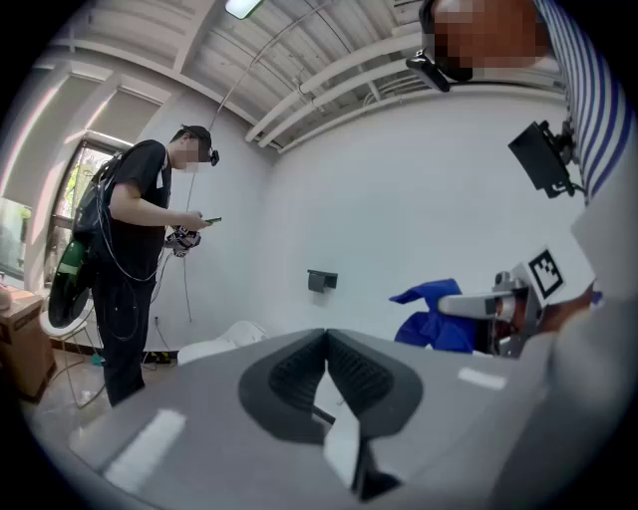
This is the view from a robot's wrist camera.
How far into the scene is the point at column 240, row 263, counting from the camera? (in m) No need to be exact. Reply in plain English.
In this image, the depth of the point at column 240, row 263 is roughly 1.53 m.

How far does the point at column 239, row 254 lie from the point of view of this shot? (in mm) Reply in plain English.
The point at column 239, row 254 appears at a camera distance of 1531 mm.

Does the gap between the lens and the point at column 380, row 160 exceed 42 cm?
yes

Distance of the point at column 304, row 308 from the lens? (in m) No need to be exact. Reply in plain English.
The distance between the lens and the point at column 304, row 308 is 1.08 m.

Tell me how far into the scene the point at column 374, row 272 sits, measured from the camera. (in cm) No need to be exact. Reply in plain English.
The point at column 374, row 272 sits 84 cm from the camera.

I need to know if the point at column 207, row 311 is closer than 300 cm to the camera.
yes

